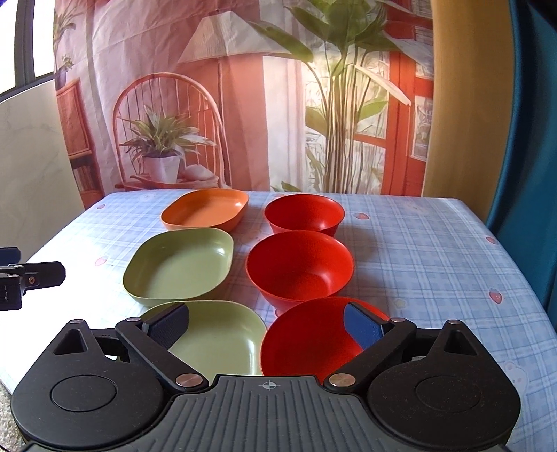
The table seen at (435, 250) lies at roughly 347 mm from the camera.
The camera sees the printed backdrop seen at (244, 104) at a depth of 561 mm.
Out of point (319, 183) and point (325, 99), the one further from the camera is point (319, 183).
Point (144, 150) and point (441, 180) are 840 mm apart.
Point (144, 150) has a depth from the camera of 702 mm.
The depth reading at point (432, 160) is 498 mm.
